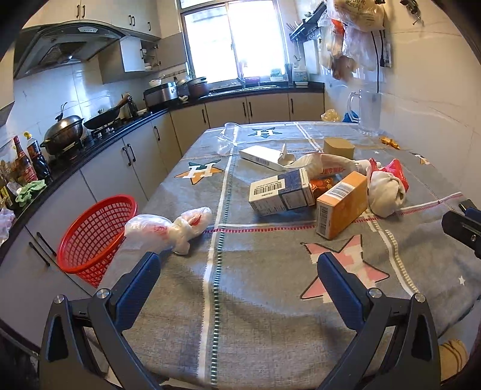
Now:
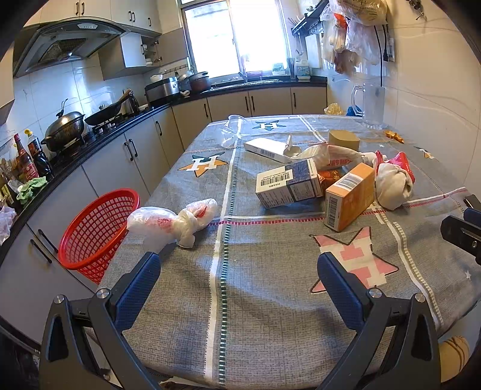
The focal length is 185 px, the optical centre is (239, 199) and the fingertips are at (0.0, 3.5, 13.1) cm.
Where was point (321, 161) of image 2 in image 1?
[313, 170]
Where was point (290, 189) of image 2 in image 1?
[282, 198]
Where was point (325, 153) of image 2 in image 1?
[317, 162]
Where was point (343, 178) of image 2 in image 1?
[335, 187]
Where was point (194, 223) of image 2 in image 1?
[189, 230]
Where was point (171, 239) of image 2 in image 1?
[167, 246]
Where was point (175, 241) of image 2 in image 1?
[171, 248]
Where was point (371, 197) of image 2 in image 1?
[363, 205]
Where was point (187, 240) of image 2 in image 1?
[182, 247]
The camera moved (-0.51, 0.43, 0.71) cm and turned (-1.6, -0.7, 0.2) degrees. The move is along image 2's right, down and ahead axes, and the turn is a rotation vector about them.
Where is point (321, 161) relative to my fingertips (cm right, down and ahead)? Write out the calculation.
In image 1: (313, 170)
Lens distortion: small
With the camera's turn undone = (313, 170) rotated by (1.6, 0.7, -0.2) degrees = (316, 164)
Shift in x = 316 - 321 = -5 px, too small to triangulate
Depth by eye ≈ 23.9 cm
Right of the camera ≈ 11.5 cm
Down from the camera ≈ -5.4 cm
From the fingertips = (right, down, depth) - fingertips = (11.5, -5.4, 23.9) - (0.0, 3.5, 13.1) = (11.5, -8.9, 10.8) cm
Between the fingers? no
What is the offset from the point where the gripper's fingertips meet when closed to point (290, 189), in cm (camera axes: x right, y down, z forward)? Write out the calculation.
In image 1: (282, 198)
Lens distortion: small
With the camera's turn undone = (282, 198) rotated by (1.6, 0.7, -0.2) degrees = (284, 193)
Shift in x = 284 - 290 = -6 px, too small to triangulate
Depth by eye ≈ 20.8 cm
Right of the camera ≈ 5.9 cm
Down from the camera ≈ -1.1 cm
From the fingertips = (right, down, depth) - fingertips = (5.9, -1.1, 20.8) - (0.0, 3.5, 13.1) = (5.9, -4.6, 7.7) cm
Between the fingers? no
